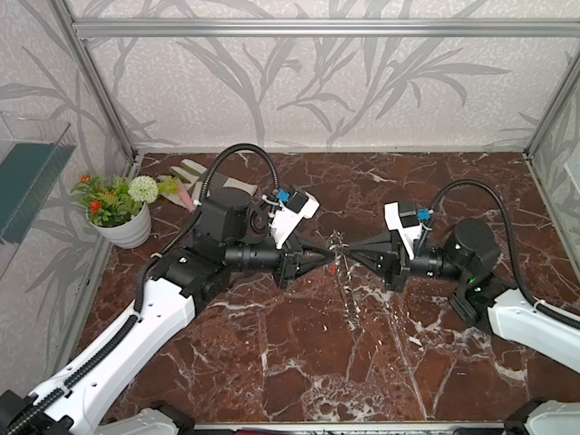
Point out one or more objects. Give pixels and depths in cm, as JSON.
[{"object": "artificial green plant with flowers", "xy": [112, 200], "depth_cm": 88.4}, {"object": "white ribbed plant pot", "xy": [133, 233], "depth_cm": 97.8}]
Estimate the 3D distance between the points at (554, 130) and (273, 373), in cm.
98.3
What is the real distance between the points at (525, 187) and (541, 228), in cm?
13.4
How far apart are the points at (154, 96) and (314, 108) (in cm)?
43.5
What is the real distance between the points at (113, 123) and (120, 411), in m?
0.721
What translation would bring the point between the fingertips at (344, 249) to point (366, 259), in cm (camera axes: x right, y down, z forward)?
3.8, 1.7, 0.4
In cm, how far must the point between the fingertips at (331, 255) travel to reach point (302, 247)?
6.9
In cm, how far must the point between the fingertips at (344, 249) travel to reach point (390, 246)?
7.8
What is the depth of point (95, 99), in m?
1.093
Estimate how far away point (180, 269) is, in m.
0.550
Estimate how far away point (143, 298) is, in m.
0.510
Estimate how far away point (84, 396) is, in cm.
41.7
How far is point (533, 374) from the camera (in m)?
0.843
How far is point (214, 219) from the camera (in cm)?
57.0
